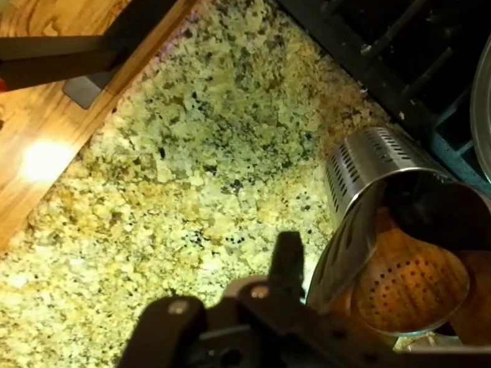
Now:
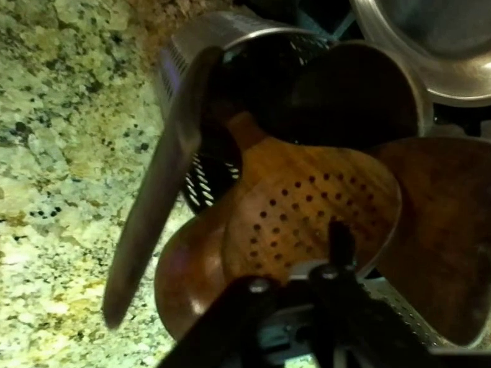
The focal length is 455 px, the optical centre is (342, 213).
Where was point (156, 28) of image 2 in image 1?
[334, 132]
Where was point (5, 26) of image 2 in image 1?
[247, 121]
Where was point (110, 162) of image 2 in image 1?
[283, 214]
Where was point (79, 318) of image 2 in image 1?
hidden
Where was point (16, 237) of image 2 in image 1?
[213, 252]
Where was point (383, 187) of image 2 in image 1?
[460, 279]
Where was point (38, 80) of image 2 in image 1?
[255, 155]
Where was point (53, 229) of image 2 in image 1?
[235, 252]
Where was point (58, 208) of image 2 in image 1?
[243, 238]
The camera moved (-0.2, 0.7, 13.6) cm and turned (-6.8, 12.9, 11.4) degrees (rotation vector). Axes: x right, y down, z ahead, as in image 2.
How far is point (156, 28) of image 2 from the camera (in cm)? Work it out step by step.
Same point in image 1: (334, 132)
Lens distortion: small
Without the rotation = (334, 132) rotated by (6.8, -12.9, -11.4) degrees = (205, 85)
Parallax in y = 85 - 28 = 57 px
Pixels from centre = 85 - 213 = -128 px
Depth = (focal length * move down - pixels from centre * move ahead) / parallax = (455 * 0.7 - (-128) * 13.6) / 57 = (318.5 - (-1740.8)) / 57 = 2059.3 / 57 = 36.1 cm
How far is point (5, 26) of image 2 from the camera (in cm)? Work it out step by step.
Same point in image 1: (247, 121)
Lens distortion: small
Without the rotation = (247, 121) rotated by (6.8, -12.9, -11.4) degrees = (104, 87)
Parallax in x = 104 - 5 = 99 px
Pixels from centre = 104 - 342 = -238 px
Depth = (focal length * move right - pixels from centre * move ahead) / parallax = (455 * (-0.2) - (-238) * 13.6) / 99 = (-91 - (-3236.8)) / 99 = 3145.8 / 99 = 31.8 cm
